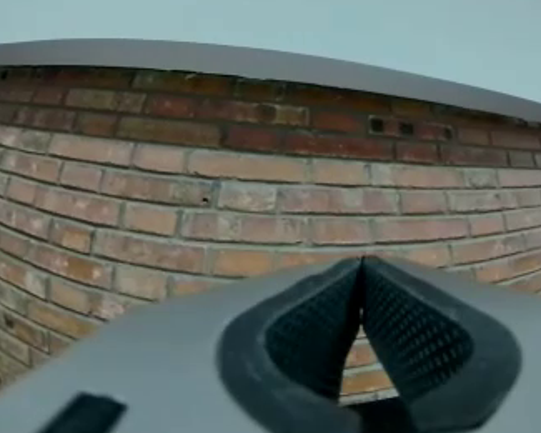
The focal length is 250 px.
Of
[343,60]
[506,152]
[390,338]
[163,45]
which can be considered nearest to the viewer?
[390,338]

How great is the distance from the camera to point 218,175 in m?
0.487

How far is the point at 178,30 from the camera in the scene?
14.25 inches

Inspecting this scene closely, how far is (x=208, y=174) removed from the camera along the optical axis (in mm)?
489

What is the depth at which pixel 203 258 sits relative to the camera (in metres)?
0.479

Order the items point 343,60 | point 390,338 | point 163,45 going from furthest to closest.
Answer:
point 163,45
point 343,60
point 390,338

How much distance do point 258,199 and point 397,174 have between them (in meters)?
0.282

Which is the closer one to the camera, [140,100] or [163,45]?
[163,45]

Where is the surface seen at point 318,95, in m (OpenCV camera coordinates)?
(0.093, -0.254, 0.487)

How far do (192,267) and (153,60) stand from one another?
1.256ft

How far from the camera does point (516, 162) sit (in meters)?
0.450

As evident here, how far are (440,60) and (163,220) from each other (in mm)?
609

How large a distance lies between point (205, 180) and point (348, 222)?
0.913 ft

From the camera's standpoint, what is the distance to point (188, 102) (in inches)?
19.72

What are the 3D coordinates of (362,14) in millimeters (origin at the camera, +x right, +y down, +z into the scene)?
(150, -376, 347)

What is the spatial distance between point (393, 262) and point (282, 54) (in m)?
0.385

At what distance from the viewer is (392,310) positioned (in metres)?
0.092

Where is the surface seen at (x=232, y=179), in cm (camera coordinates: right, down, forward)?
(-7.2, -6.8, 48.7)

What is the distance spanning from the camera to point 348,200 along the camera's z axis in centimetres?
47.3

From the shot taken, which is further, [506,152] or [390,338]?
[506,152]

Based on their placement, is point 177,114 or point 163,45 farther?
point 177,114

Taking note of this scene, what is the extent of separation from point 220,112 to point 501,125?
2.387 ft

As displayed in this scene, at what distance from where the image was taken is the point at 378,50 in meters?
0.343
